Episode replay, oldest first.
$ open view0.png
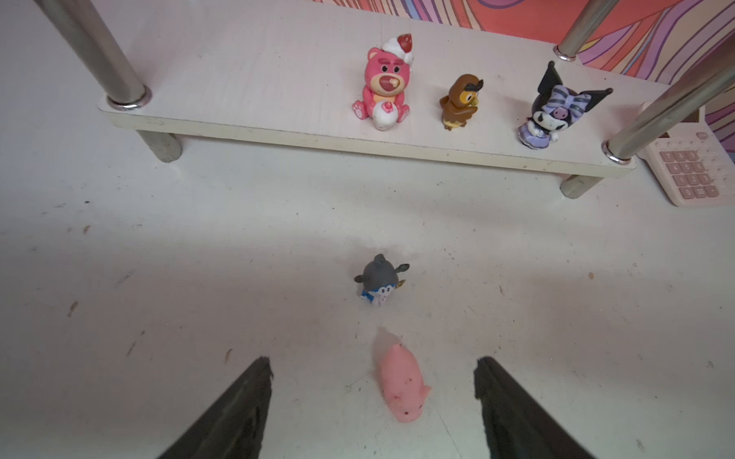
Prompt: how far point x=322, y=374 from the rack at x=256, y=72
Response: 25.5 cm

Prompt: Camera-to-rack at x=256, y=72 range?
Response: 25.3 cm

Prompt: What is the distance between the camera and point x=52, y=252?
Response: 22.8 cm

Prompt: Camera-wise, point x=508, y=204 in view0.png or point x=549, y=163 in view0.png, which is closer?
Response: Point x=549, y=163 in view0.png

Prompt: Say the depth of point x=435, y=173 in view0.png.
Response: 31.9 cm

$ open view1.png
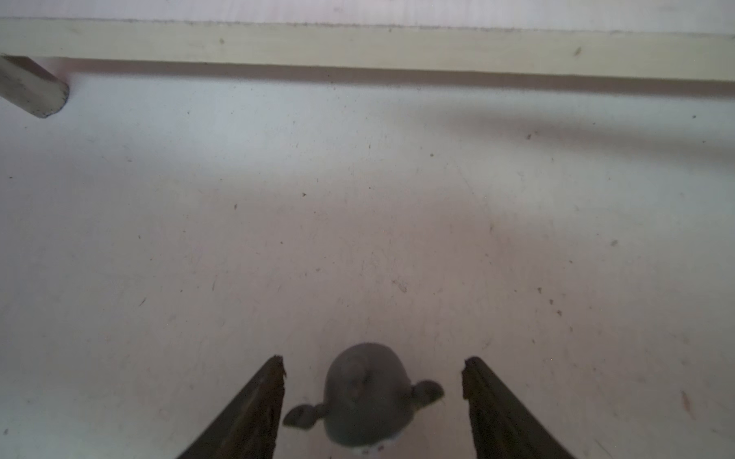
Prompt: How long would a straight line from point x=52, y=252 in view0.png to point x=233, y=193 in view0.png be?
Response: 14.1 cm

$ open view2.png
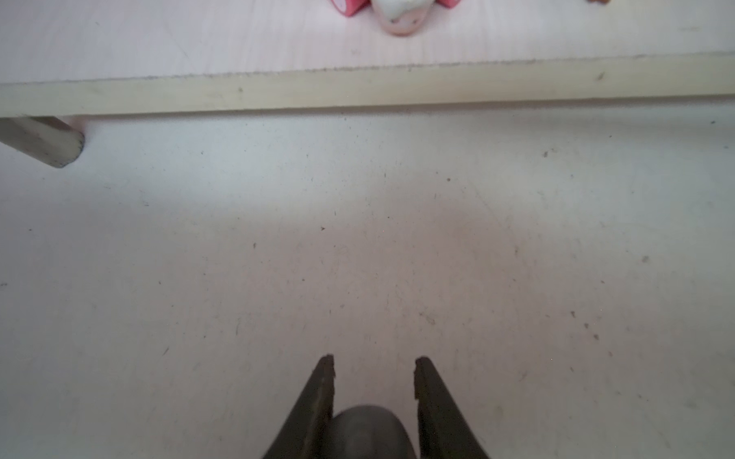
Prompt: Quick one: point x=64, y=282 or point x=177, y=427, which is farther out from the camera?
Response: Point x=64, y=282

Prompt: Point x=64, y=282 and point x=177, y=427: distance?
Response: 9.6 cm

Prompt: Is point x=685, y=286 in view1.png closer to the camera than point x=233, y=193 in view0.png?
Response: Yes

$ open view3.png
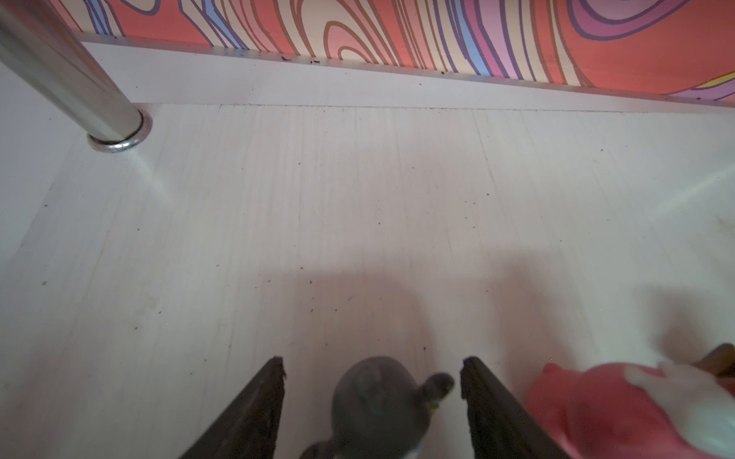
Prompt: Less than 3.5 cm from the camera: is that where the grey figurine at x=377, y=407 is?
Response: No

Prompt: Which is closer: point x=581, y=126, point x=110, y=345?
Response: Point x=110, y=345

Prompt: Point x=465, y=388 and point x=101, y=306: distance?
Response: 14.8 cm

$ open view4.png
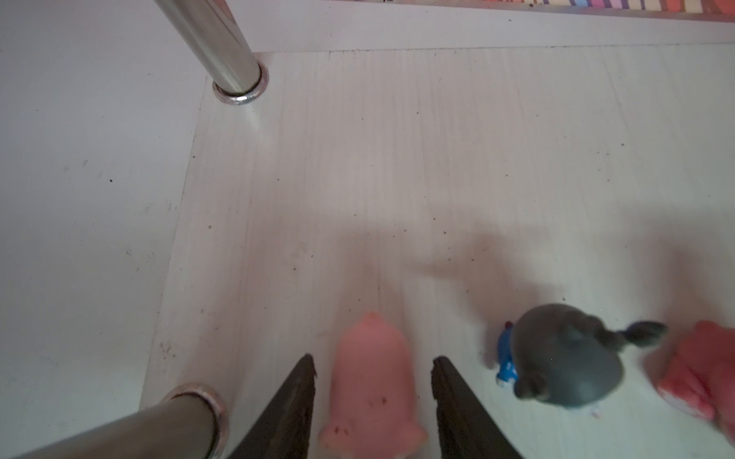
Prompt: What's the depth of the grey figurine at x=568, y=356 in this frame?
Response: 7.7 cm

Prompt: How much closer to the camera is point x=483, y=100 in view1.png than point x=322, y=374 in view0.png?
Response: 6.4 cm

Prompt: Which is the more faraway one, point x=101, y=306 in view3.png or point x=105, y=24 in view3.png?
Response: Point x=105, y=24 in view3.png

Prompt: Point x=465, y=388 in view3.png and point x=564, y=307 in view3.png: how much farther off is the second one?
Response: 3.6 cm

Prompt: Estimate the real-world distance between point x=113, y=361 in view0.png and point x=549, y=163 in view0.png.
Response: 39.7 cm

